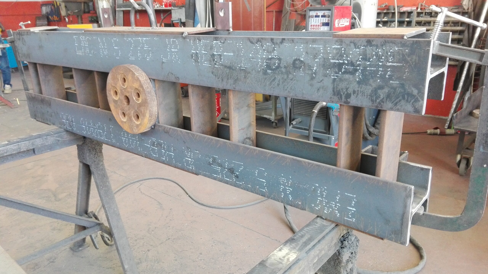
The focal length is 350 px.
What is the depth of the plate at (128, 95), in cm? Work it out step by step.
Endpoints: (122, 64), (142, 132)
Actual span ≈ 24.8 cm
Apparent span = √((142 − 122)² + (132 − 64)²) = 71 px
Depth = focal length × actual span ÷ apparent span = 350 × 24.8 ÷ 71 = 122.3 cm
